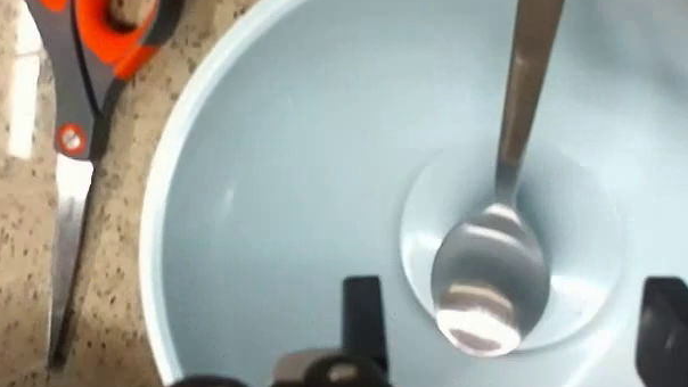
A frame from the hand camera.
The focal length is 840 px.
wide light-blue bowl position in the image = 271,181
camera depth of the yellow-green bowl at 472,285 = Yellow-green bowl not found.
